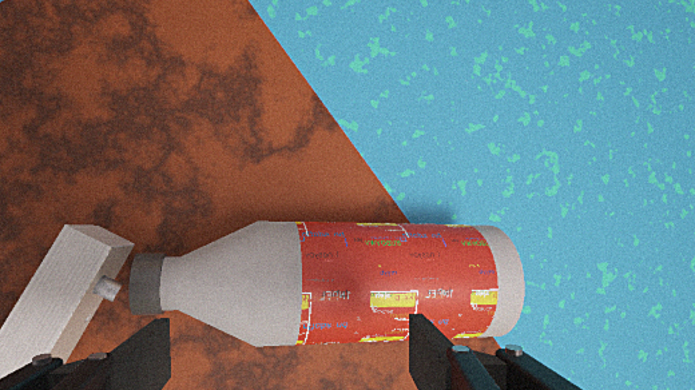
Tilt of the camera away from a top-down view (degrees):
16
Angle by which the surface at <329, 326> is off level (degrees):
35
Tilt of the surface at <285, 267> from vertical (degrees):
71
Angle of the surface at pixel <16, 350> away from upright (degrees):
90
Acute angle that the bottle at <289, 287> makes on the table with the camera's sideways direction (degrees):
1
